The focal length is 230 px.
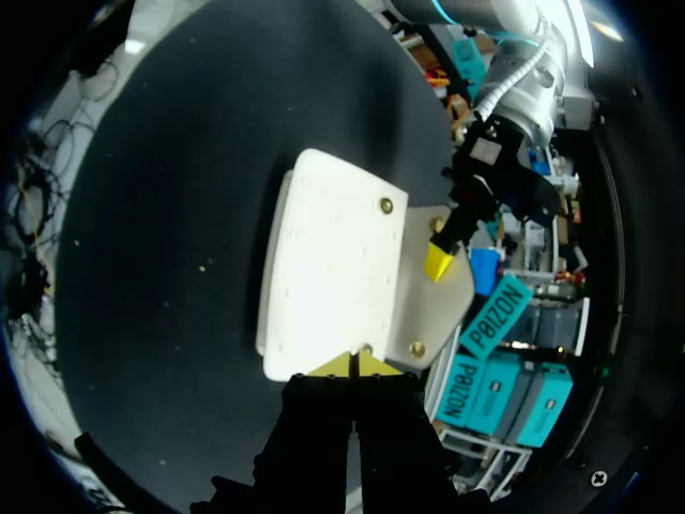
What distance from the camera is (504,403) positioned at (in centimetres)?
68.3

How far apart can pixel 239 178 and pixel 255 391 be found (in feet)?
0.715

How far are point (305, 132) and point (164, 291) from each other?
22.0 cm

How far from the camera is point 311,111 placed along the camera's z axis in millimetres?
227

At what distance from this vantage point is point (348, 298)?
202 millimetres

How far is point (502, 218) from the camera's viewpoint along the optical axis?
2.089 metres

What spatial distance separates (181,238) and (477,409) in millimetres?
1131

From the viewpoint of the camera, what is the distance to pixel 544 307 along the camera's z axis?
88.5 centimetres

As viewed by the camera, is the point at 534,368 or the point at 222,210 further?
the point at 534,368

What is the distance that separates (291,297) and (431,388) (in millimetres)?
954

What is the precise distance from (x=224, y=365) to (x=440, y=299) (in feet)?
0.776

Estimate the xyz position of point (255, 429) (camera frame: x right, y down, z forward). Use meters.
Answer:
(-0.117, 0.193, 0.198)

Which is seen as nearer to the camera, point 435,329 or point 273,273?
point 273,273

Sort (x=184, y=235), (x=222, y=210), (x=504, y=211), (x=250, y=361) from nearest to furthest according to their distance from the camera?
(x=184, y=235), (x=222, y=210), (x=250, y=361), (x=504, y=211)

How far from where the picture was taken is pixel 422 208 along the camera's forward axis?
0.849 ft

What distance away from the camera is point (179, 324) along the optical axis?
146 millimetres

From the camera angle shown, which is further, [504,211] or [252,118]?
[504,211]

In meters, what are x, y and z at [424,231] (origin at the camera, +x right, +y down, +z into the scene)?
(0.082, -0.041, 0.256)

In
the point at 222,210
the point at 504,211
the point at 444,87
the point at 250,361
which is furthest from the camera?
the point at 504,211

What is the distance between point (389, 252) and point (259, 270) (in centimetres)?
13.0

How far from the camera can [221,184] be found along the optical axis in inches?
6.59

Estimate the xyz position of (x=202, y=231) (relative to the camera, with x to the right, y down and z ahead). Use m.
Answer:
(-0.128, -0.029, 0.161)

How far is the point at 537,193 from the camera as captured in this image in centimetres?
14.8
